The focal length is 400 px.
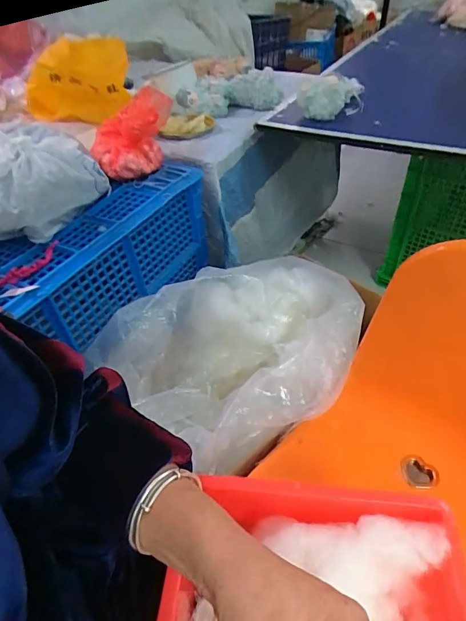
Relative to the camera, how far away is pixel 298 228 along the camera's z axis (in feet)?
4.92

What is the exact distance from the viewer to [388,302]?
55.9 centimetres

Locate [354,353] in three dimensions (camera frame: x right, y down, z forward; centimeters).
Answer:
(18.4, 6.5, 60.3)

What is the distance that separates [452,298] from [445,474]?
0.24 meters

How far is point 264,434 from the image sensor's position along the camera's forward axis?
601 millimetres

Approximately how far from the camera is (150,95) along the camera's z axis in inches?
26.24

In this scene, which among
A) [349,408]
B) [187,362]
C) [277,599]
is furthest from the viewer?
[187,362]

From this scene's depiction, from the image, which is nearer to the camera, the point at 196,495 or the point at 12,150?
the point at 196,495

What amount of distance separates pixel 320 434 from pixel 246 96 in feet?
2.44

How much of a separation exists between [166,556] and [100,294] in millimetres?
436

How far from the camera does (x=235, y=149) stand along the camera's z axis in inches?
30.39

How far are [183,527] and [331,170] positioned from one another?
122.6 centimetres

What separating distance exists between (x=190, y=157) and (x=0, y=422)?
0.64m

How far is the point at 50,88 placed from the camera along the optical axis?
0.76m

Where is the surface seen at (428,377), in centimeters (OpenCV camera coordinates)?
(27.6, 9.5, 56.2)

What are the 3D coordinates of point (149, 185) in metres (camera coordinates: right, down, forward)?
(-0.145, -0.216, 0.691)

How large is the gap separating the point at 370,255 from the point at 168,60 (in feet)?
2.90

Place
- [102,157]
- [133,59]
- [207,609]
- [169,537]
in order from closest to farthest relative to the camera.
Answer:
[169,537] < [207,609] < [102,157] < [133,59]

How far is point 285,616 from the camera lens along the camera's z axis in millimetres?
216

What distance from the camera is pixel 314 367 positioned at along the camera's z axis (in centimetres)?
61.9

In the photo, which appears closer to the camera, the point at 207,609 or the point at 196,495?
the point at 196,495

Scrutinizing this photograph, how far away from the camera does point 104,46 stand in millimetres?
700

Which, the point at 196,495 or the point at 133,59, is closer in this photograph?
the point at 196,495
